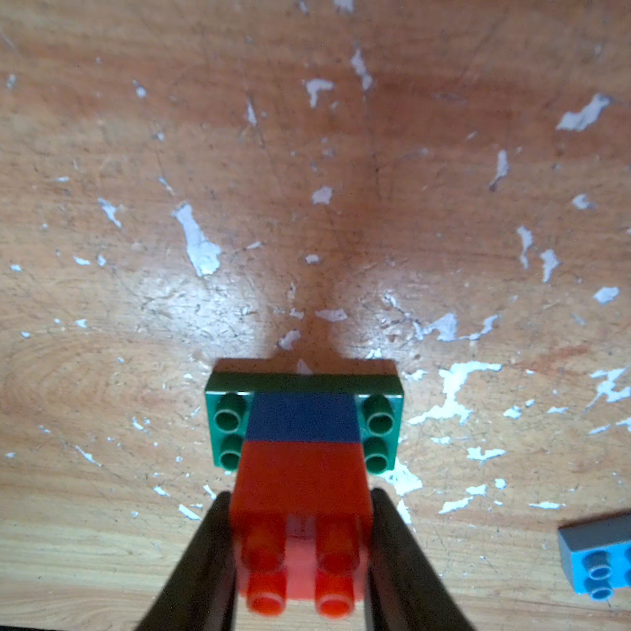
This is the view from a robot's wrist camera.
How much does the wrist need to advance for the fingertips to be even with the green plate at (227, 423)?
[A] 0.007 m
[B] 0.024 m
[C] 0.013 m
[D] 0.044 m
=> [B] 0.024 m
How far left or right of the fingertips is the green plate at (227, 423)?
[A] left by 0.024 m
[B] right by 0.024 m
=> [A] left by 0.024 m
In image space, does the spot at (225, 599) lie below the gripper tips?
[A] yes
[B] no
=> [A] yes
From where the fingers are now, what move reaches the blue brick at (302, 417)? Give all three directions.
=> left by 0.001 m, up by 0.016 m, forward by 0.015 m
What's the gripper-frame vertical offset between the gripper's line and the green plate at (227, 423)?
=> up by 0.006 m
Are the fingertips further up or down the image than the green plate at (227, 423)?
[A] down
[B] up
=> [A] down
